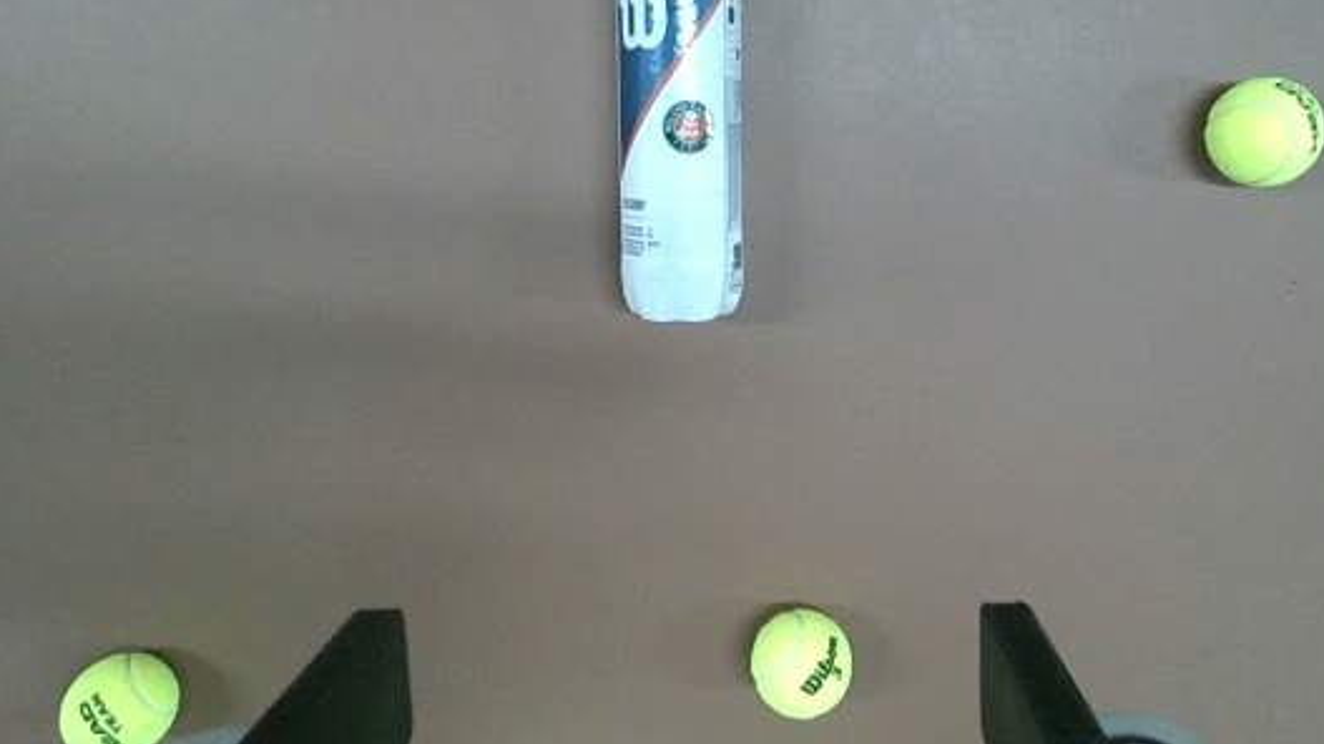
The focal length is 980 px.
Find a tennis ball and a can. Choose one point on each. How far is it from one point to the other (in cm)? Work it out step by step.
Tennis ball: at (1264, 124), depth ≈ 57.3 cm
Can: at (679, 3), depth ≈ 54.0 cm
Gap in the image plane ≈ 35.0 cm
Depth gap = 57.3 − 54.0 = 3.3 cm
Distance = √(gap in the image plane² + depth gap²) = √(35.0² + 3.3²) = 35.2 cm
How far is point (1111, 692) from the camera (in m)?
0.70
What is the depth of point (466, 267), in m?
0.64
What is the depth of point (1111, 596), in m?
0.68
